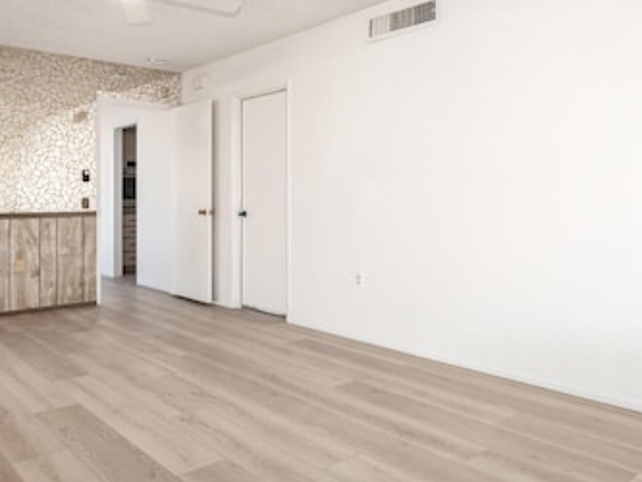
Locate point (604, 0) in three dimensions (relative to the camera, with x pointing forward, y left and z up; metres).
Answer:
(2.97, -1.54, 1.31)

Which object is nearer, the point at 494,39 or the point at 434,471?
the point at 434,471

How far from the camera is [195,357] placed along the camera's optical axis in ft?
13.2

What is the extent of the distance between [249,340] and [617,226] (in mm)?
2723

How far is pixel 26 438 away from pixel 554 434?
2.41 metres

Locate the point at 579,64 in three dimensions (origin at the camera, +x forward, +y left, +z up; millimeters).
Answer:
(3096, -1442, 990)

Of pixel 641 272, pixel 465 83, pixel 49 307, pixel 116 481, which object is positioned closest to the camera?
pixel 116 481

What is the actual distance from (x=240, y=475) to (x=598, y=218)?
7.29 feet

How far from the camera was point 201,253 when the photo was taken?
599 cm

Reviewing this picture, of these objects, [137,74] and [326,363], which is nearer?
[326,363]

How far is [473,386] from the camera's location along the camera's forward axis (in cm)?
341

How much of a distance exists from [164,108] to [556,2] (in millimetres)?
4537

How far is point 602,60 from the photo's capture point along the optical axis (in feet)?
9.87

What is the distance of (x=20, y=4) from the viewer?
410 centimetres

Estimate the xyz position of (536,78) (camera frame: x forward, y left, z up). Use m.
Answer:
(3.28, -1.27, 0.97)

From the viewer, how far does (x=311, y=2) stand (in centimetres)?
412

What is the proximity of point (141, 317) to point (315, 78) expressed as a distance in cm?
267

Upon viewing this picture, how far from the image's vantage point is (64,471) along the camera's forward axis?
7.84ft

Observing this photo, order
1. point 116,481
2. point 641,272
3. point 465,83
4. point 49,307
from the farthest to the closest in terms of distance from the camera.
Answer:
point 49,307, point 465,83, point 641,272, point 116,481

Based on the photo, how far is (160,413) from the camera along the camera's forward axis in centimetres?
300

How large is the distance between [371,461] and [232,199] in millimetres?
3664

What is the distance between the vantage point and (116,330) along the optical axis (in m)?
4.82
